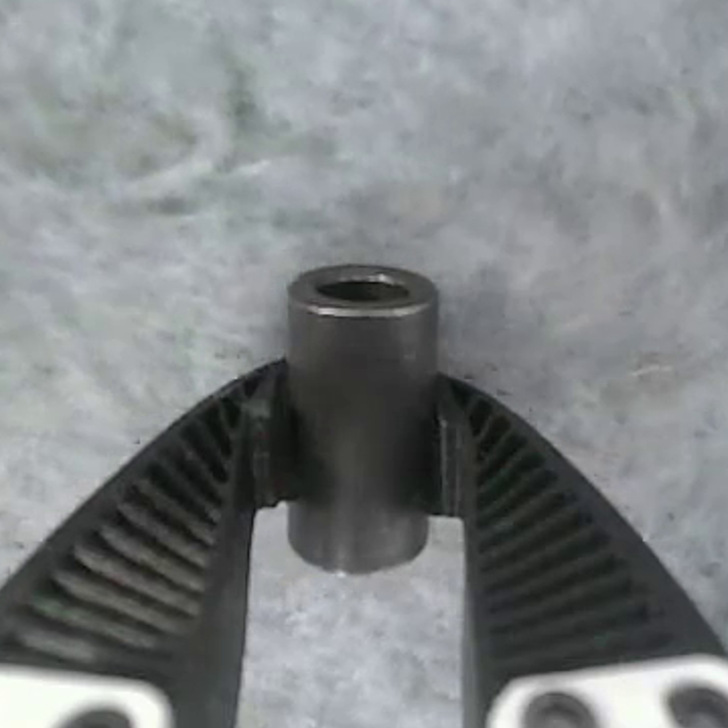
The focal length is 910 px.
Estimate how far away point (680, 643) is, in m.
0.080
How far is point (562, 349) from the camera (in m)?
0.131
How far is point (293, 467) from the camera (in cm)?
11.9
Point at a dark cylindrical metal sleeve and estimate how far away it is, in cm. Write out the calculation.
Position in the image: (361, 321)
Opposite edges: (362, 266), (362, 570)
Apparent span = 570 - 266 = 304 px
Physical span ≈ 3.9 cm
Depth = focal length · physical span / apparent span = 910 · 3.9 / 304 = 11.7 cm
